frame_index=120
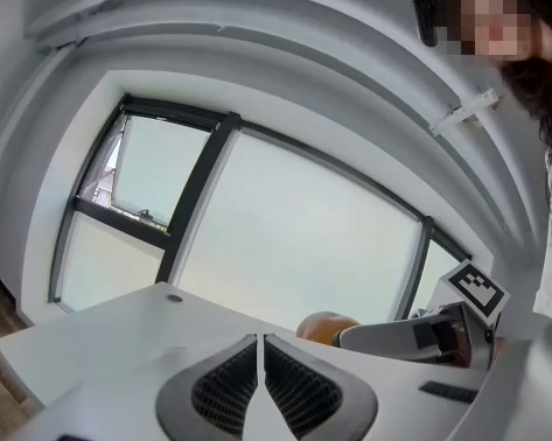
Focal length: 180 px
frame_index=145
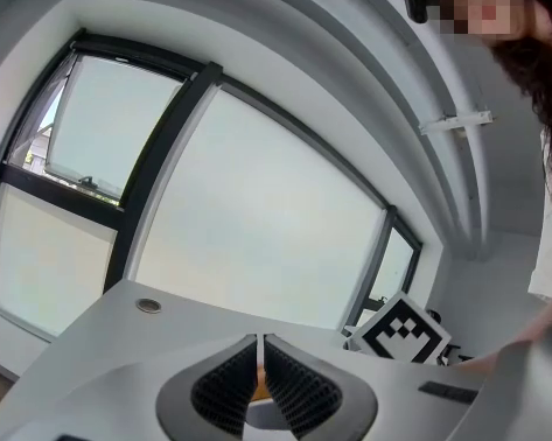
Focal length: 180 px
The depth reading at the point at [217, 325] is 383 mm.
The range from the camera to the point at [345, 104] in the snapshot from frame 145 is 798 mm.
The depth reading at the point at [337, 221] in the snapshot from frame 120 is 1161 mm.
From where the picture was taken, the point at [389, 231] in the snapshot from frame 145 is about 1443 mm away.
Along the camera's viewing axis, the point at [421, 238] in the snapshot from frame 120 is 1226 mm out.
